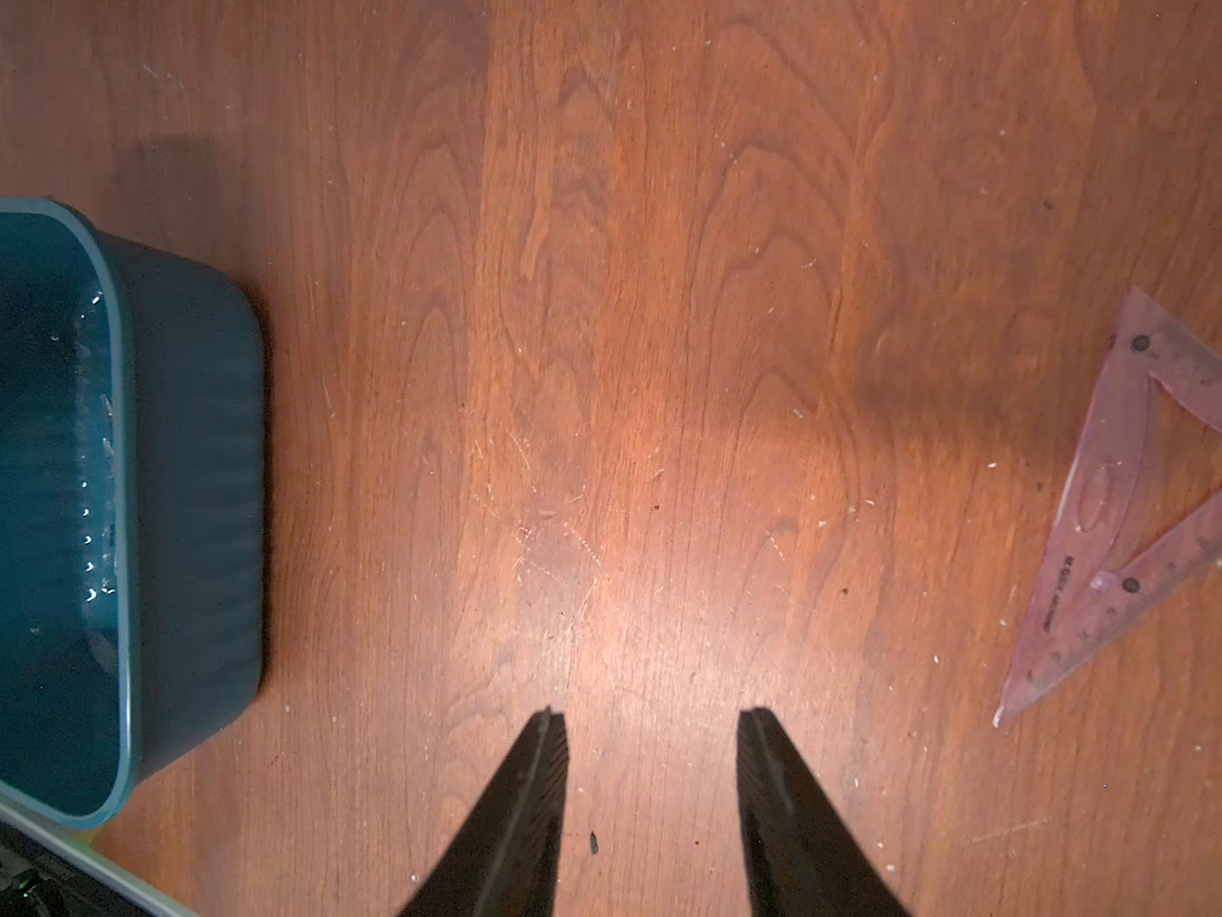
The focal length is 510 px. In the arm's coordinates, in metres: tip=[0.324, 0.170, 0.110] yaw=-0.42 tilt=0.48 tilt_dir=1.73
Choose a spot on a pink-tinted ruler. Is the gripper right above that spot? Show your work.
Pink-tinted ruler: at (1089, 600)
Going straight down, the gripper lands at: (738, 582)
Offset right in the image ≈ 0.109 m
Offset up in the image ≈ 0.005 m (as if seen from straight overhead; perspective puts the point's pixel below the landing spot)
Image right, in the arm's axes = (cos(yaw), sin(yaw)) = (cos(-0.42), sin(-0.42)) = (0.913, -0.408)
Image up, in the arm's axes = (-sin(yaw), cos(yaw)) = (0.408, 0.913)
Move = offset right × image right + offset up × image up = 0.109 × (0.913, -0.408) + 0.005 × (0.408, 0.913) = (0.102, -0.040) m
Target = tip + move = (0.324, 0.170) + (0.102, -0.040) = (0.426, 0.130) m
Distance to move = √(0.102² + (-0.040)²) = 0.110 m
Lined up (within 0.02 m)? 0.110 ≥ 0.02, so no
